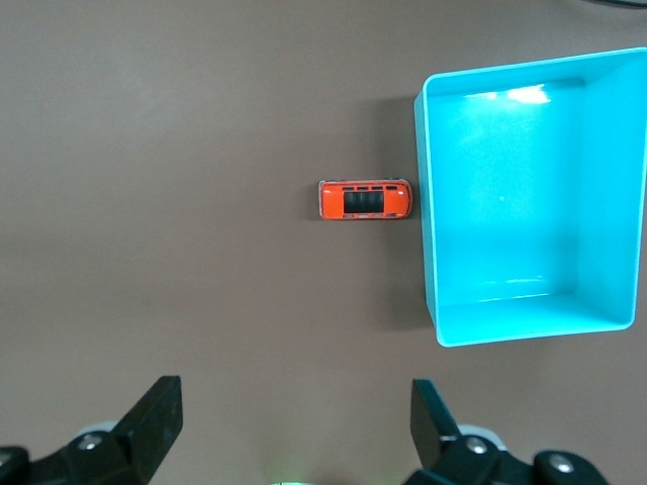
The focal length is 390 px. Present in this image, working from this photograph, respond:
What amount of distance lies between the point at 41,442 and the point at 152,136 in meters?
0.548

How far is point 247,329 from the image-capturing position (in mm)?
595

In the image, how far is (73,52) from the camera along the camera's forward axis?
0.505 meters

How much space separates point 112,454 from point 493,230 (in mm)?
544

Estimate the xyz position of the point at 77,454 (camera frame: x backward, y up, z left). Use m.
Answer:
(-0.100, -0.054, 0.064)

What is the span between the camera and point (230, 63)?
505 millimetres

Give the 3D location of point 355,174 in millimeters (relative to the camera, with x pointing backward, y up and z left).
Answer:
(-538, 96, -41)

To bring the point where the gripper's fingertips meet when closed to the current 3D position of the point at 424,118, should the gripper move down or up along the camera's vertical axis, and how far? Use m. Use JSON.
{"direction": "up", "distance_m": 0.197}

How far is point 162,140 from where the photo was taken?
1.739 ft

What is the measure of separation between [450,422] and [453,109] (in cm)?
48.0

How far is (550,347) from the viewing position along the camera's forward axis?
1.950 ft

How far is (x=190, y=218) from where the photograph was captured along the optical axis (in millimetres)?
555

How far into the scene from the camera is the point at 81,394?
2.056 ft

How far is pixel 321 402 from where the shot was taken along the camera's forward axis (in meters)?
0.623

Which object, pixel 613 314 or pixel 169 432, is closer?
pixel 169 432

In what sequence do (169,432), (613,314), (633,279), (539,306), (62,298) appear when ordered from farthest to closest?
1. (62,298)
2. (539,306)
3. (613,314)
4. (633,279)
5. (169,432)

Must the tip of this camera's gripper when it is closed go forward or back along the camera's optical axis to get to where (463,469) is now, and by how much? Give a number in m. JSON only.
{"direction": "back", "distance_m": 0.069}

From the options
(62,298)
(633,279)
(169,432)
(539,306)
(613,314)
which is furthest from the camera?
(62,298)

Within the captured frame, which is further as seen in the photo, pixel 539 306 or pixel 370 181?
pixel 539 306

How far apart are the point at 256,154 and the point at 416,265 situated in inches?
10.82

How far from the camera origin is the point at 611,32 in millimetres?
491

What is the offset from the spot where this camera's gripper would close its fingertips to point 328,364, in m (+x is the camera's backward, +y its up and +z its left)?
(-0.443, -0.127, -0.014)

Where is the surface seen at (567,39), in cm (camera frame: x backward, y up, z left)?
(-49.3, 26.0, -30.8)

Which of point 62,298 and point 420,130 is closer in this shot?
point 420,130

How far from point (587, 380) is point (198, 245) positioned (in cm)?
63.2

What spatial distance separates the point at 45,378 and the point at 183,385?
8.73 inches

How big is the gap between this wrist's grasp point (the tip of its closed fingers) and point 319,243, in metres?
0.402
